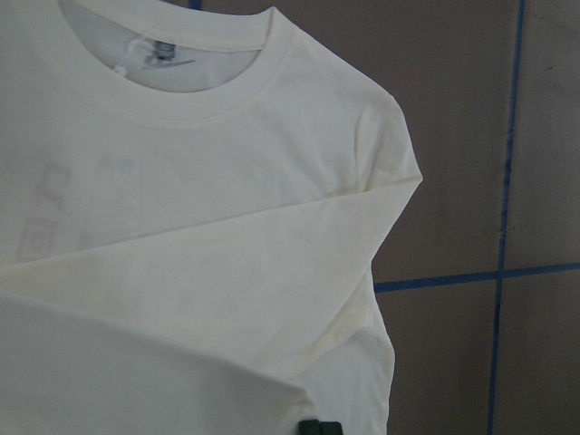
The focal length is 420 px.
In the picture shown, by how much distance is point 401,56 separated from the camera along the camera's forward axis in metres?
0.422

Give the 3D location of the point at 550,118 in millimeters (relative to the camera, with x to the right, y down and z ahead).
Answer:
(342, -134, 552)

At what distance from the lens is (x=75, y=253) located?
11.29 inches

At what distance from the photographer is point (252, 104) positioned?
0.347m

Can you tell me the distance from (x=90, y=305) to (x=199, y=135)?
0.147 meters

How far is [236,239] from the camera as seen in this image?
343mm

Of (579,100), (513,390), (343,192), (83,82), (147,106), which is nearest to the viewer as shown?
(83,82)

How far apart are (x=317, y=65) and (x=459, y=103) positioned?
0.189m

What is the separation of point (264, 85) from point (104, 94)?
124mm

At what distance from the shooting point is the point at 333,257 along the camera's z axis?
1.259 feet

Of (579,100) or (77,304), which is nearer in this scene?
(77,304)

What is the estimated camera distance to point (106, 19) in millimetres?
290

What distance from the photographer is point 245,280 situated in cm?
34.7

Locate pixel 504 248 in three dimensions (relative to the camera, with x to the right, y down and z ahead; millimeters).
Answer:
(264, 36, 521)

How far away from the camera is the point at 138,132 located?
304 millimetres

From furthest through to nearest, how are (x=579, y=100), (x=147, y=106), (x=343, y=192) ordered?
(x=579, y=100), (x=343, y=192), (x=147, y=106)

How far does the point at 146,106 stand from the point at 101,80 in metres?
0.033

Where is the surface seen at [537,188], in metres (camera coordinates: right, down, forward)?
(0.323, -0.042, 0.549)

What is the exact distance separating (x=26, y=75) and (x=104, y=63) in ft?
0.160

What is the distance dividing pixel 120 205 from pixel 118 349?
0.101m

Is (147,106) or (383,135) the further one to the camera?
(383,135)

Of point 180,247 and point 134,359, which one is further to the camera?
point 180,247

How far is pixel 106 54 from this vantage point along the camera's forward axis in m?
0.291
